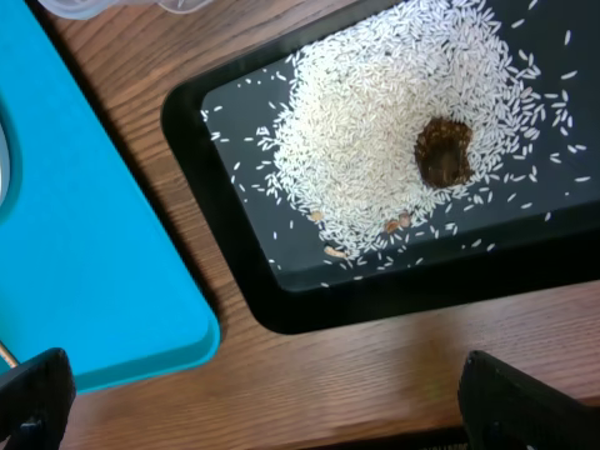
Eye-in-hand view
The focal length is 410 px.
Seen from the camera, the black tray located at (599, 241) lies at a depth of 10 inches.
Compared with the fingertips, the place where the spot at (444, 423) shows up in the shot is lower.
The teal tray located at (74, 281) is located 13 inches from the end effector's fingertips.
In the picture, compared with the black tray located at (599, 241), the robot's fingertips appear lower.
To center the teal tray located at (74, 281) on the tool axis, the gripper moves 7 inches to the left and 5 inches down.
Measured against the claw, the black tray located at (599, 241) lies right.
